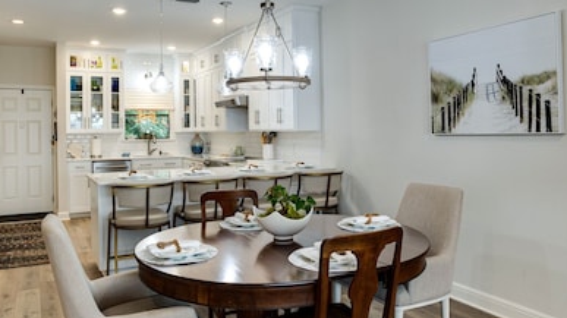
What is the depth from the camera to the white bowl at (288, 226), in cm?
235.7
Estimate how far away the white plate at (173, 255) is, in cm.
212.3
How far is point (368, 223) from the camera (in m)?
2.684
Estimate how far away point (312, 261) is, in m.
2.025
